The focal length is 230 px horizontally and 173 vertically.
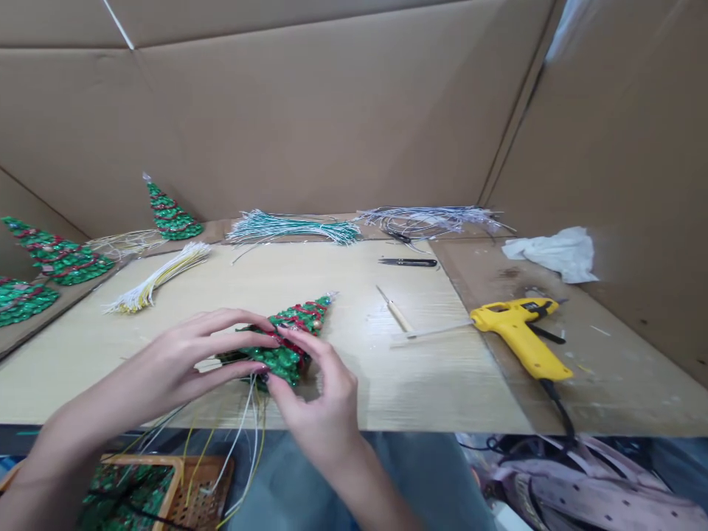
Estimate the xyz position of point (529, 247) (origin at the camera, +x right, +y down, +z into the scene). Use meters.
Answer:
(0.298, -0.041, 0.433)

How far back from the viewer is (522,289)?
1.252ft

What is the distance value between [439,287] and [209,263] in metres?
0.455

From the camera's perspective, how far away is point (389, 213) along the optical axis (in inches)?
24.46

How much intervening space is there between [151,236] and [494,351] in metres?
0.786

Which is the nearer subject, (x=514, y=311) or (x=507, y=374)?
(x=507, y=374)

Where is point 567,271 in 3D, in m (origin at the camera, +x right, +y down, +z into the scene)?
(0.321, 0.012, 0.389)

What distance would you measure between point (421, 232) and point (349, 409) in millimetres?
465

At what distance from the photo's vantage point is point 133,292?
35.8 cm

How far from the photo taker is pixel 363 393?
254 mm

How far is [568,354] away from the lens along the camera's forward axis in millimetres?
287

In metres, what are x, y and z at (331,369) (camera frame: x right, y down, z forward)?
(-0.019, 0.113, 0.188)

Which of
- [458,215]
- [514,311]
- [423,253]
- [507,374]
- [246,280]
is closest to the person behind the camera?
[507,374]

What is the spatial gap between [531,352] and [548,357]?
0.53 inches

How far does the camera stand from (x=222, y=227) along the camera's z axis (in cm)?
60.6

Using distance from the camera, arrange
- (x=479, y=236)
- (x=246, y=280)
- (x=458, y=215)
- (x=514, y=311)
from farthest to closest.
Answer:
1. (x=458, y=215)
2. (x=479, y=236)
3. (x=246, y=280)
4. (x=514, y=311)

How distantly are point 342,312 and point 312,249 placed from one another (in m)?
0.219

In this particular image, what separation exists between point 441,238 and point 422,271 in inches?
5.72

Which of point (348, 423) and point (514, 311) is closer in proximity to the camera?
point (348, 423)

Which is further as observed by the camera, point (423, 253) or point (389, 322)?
point (423, 253)

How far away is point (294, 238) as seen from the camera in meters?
0.537

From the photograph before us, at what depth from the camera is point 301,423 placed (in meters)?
0.177

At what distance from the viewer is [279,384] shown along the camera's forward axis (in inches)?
7.57
